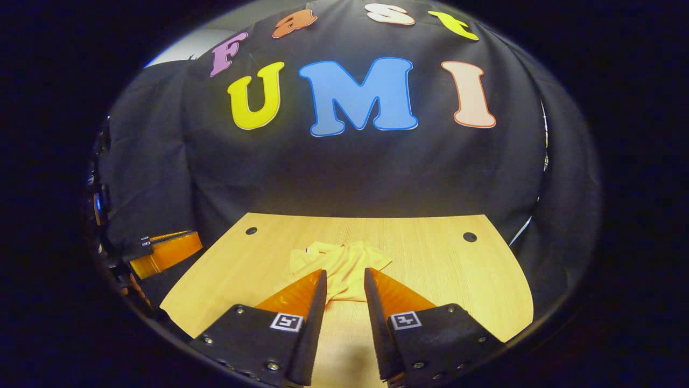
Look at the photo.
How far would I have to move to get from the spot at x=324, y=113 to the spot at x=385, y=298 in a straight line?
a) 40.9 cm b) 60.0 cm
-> b
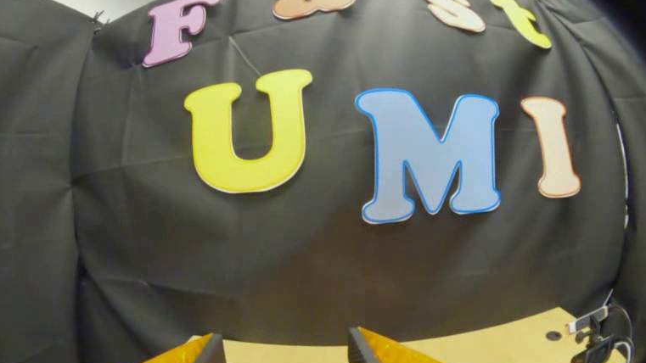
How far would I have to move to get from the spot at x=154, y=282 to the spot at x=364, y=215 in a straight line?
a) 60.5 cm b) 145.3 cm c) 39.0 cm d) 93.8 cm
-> a
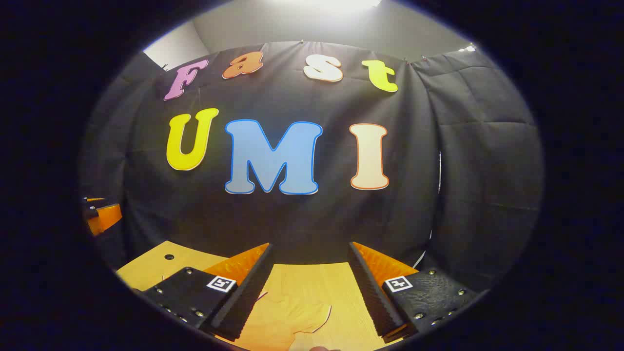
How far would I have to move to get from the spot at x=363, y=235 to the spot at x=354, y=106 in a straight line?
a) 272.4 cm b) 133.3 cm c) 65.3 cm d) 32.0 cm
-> c
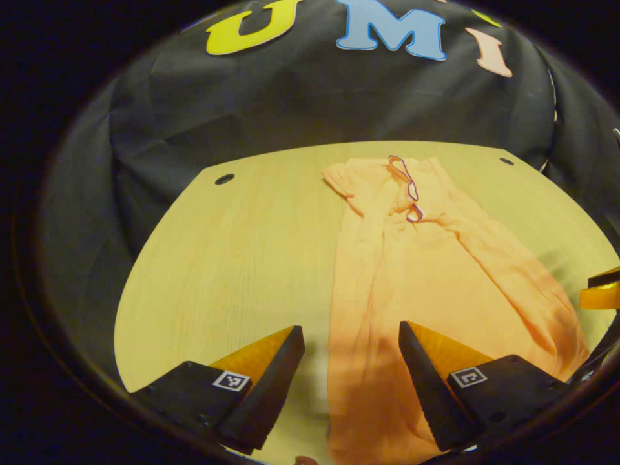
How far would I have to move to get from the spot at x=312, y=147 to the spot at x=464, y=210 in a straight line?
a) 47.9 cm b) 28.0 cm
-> a
